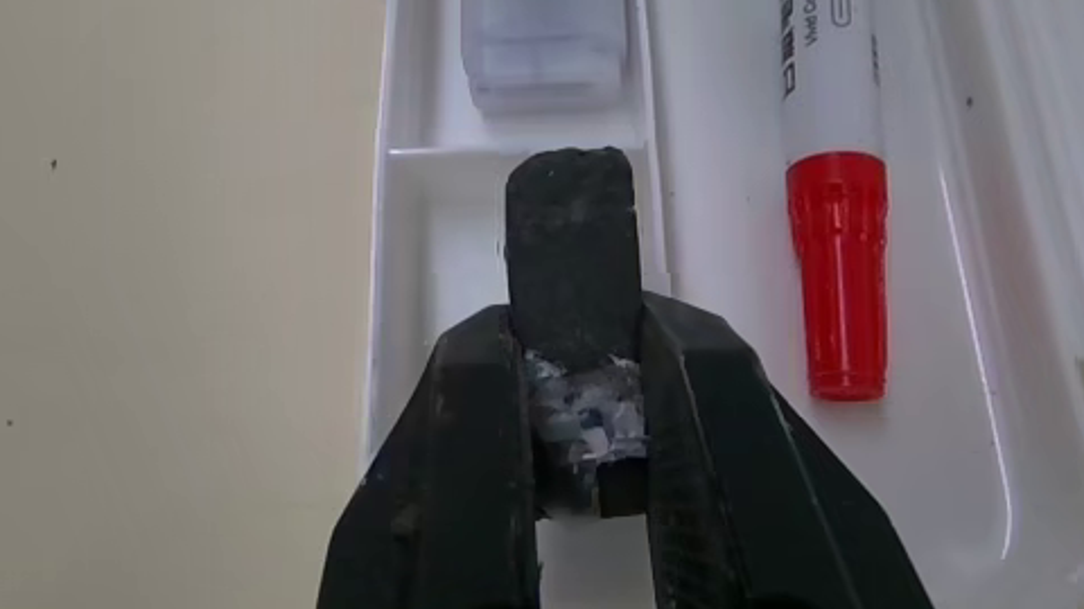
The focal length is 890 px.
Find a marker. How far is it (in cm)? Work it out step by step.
Location: (827, 43)
Edges: (782, 50), (874, 46)
Size in the image = √((874 - 782)² + (50 - 46)²) = 92 px
Physical size ≈ 1.3 cm
Distance = focal length × physical size / size in the image = 890 × 1.3 / 92 = 12.6 cm
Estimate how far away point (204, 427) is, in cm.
12.9
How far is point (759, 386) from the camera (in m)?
0.076
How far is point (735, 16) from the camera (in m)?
0.144
